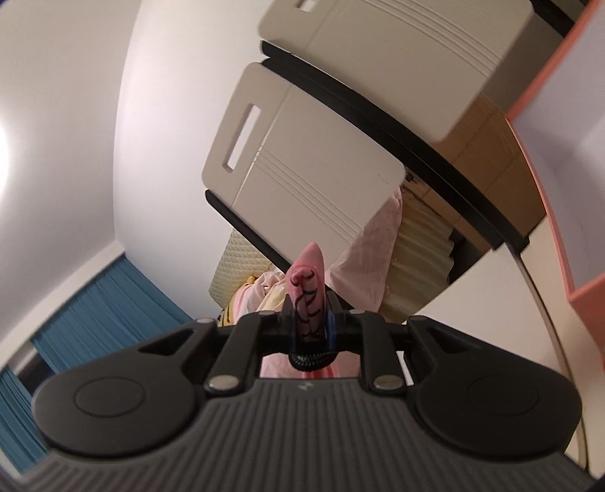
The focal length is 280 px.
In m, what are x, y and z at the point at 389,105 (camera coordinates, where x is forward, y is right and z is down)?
(0.334, 0.108, -0.172)

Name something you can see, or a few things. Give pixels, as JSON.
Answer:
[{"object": "band", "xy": [310, 357]}]

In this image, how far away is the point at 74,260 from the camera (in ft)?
8.471

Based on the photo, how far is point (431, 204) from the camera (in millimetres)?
863

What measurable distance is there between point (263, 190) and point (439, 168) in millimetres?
327

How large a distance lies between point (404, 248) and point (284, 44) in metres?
0.697

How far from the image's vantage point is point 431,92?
0.305 meters

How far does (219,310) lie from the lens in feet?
9.605

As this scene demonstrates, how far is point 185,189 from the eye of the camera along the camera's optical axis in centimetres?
208.0

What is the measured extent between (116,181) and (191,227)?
1.228 meters

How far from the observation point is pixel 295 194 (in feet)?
1.648

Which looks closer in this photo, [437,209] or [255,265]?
[437,209]

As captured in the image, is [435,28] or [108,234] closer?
[435,28]

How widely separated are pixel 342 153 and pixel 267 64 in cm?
20.6

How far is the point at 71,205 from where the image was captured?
2156 mm

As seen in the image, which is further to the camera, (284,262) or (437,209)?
(437,209)

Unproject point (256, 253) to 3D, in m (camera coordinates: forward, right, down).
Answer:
(1.809, -0.333, 0.122)

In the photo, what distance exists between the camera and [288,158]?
48.0 centimetres
